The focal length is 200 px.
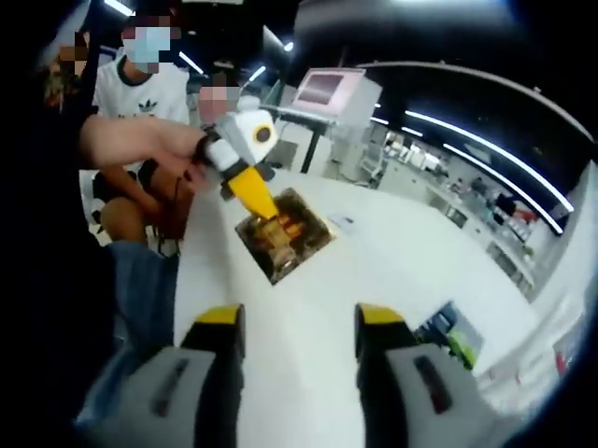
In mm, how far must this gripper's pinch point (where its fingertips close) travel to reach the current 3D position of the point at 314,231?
51

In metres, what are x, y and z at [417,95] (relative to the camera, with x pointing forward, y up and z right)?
(3.012, 2.739, 2.581)

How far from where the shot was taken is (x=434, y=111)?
3081 mm

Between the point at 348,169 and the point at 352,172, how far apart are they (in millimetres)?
143

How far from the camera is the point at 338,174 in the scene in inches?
146.19

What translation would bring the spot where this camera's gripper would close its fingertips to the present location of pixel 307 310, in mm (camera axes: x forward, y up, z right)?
(54, -34, -2)

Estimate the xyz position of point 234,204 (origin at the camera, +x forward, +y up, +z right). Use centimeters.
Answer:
(30.9, 2.7, -10.6)

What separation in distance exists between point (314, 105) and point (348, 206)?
1.595ft

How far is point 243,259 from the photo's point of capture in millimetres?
215

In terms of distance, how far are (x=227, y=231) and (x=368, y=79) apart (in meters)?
4.784

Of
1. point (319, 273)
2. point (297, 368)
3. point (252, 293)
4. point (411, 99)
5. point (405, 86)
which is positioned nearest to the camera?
point (297, 368)

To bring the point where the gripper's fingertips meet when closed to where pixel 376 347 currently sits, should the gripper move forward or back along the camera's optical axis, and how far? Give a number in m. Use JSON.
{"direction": "back", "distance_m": 0.062}

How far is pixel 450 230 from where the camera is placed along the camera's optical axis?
2.159 ft

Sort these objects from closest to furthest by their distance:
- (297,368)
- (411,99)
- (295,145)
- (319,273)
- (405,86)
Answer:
(297,368) → (319,273) → (295,145) → (405,86) → (411,99)

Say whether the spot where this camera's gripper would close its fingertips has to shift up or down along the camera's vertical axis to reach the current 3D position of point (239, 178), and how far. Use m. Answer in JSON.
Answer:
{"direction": "up", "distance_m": 0.092}

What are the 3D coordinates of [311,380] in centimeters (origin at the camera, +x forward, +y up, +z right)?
(11.8, -12.7, 1.1)

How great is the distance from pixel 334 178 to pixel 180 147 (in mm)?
3304

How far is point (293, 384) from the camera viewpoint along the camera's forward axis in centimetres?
11.2

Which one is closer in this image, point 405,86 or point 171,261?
point 171,261

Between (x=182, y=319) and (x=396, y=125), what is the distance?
556.4 cm

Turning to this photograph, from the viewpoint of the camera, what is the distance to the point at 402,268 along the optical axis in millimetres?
297

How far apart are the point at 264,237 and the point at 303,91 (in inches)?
33.22

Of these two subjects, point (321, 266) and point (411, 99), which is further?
point (411, 99)

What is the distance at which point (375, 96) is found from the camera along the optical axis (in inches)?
139.40

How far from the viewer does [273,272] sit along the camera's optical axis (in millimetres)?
142

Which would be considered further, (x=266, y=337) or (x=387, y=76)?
(x=387, y=76)

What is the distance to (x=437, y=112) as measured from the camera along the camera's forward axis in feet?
9.838
